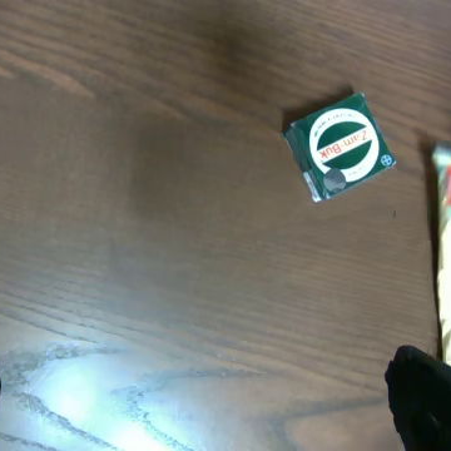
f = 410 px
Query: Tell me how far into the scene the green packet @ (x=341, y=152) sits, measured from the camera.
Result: about 31 centimeters
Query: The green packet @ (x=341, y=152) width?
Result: about 7 centimeters
